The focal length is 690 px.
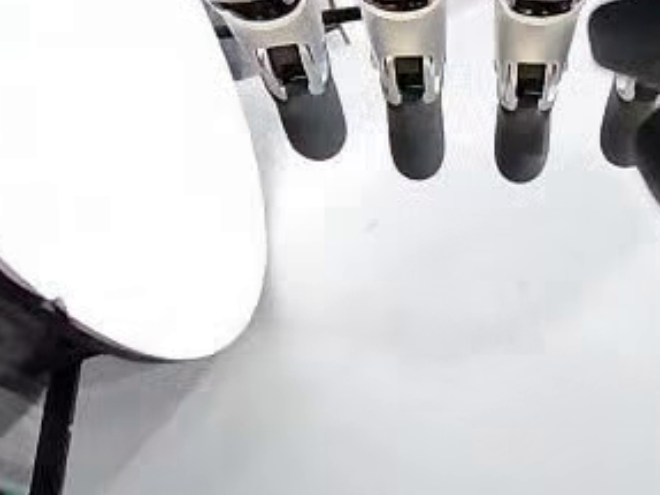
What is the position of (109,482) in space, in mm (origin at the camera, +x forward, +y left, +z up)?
(1038, 303, -334)

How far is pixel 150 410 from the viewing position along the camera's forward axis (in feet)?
3.587

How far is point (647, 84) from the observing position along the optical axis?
0.072 meters

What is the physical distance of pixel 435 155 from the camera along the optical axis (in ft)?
0.657

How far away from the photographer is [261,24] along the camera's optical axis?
0.135m

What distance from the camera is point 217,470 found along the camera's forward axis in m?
0.985

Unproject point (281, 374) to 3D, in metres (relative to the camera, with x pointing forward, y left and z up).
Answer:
(1.048, 0.068, -0.188)

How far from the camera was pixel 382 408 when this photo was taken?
0.941m

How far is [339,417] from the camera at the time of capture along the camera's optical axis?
3.158 feet

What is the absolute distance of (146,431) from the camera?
1.071m

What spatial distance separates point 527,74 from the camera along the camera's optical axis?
0.535ft

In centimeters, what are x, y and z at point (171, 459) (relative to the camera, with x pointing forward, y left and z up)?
(102.5, 21.8, -30.1)
